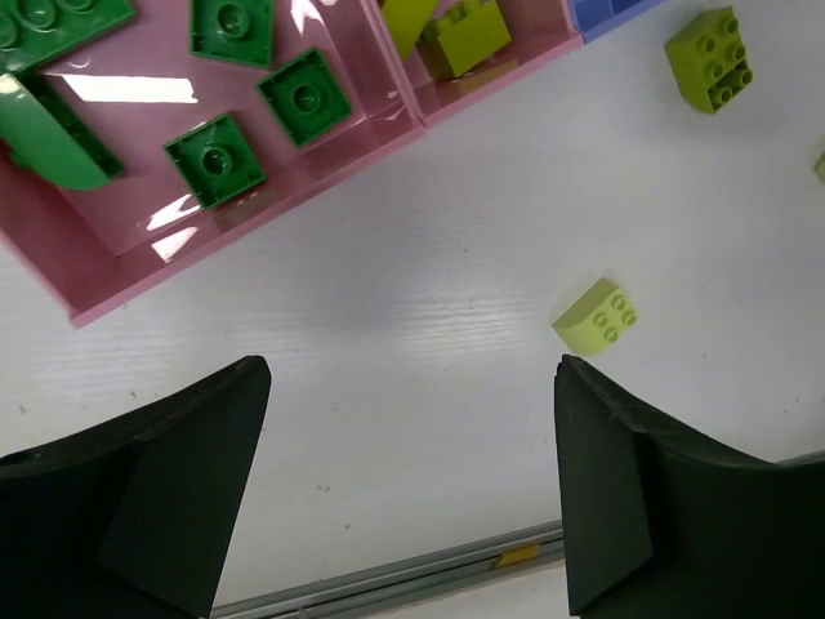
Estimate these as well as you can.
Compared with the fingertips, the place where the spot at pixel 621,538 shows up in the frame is lower.
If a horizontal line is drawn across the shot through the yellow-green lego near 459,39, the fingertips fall below it.
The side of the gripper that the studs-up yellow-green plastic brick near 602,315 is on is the right.
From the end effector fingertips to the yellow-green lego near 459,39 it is 16cm.
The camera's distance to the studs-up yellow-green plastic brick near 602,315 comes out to 33cm.
